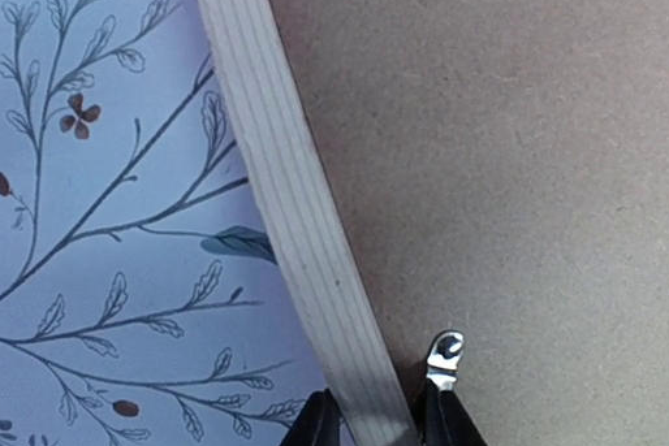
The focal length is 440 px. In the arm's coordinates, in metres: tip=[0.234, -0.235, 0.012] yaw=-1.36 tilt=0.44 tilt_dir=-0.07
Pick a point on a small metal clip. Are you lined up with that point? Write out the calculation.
Small metal clip: at (447, 346)
Going straight down, the gripper lands at: (382, 409)
Error right in the picture ≈ 0.015 m
Error up in the picture ≈ 0.014 m
Picture right, in the arm's axes = (cos(yaw), sin(yaw)) = (cos(-1.36), sin(-1.36)) = (0.209, -0.978)
Picture up, in the arm's axes = (-sin(yaw), cos(yaw)) = (0.978, 0.209)
Move = error right * picture right + error up * picture up = 0.015 * (0.209, -0.978) + 0.014 * (0.978, 0.209) = (0.017, -0.012) m
New position = tip + move = (0.234, -0.235) + (0.017, -0.012) = (0.251, -0.247) m
Length of the move = sqrt(0.017^2 + (-0.012)^2) = 0.021 m
Lined up (within 0.02 m)? 0.021 >= 0.02, so no
